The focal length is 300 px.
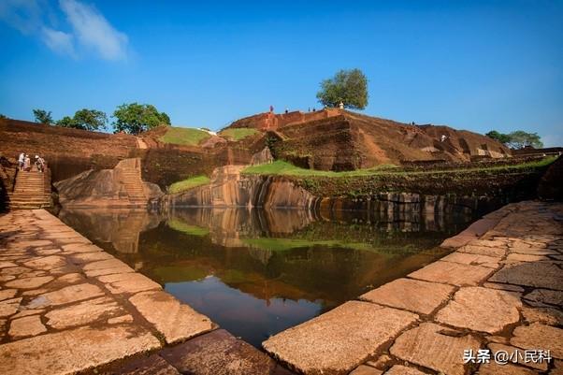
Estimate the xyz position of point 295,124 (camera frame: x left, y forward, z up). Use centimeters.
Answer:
(-101, 2088, 437)

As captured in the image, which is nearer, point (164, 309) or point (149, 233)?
point (164, 309)

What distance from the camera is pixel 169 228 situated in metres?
7.54

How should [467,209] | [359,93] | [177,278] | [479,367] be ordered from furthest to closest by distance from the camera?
[359,93] → [467,209] → [177,278] → [479,367]

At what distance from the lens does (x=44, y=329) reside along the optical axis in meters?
1.70

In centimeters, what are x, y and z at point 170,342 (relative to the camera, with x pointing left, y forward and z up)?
(57, 155, -81)

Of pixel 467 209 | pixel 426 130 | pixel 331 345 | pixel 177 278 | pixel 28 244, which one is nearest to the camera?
pixel 331 345

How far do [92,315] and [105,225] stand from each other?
6789mm

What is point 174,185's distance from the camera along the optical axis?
689 inches

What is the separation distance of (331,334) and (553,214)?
688 cm

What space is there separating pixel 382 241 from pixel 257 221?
15.8 feet

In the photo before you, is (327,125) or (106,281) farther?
(327,125)

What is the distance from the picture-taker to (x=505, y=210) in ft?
24.8

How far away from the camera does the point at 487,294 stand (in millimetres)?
2170

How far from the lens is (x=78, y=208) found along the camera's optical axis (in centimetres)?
1392

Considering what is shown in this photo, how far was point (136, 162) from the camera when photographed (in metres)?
17.2

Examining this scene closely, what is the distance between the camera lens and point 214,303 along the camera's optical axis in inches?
101

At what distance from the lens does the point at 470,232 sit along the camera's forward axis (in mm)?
5152

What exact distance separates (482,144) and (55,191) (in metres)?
33.2

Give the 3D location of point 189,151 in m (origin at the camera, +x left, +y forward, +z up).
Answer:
(5.78, 18.80, 2.23)

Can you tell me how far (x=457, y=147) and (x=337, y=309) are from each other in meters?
28.8

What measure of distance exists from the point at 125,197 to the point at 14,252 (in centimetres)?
1275

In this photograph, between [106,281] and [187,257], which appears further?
[187,257]
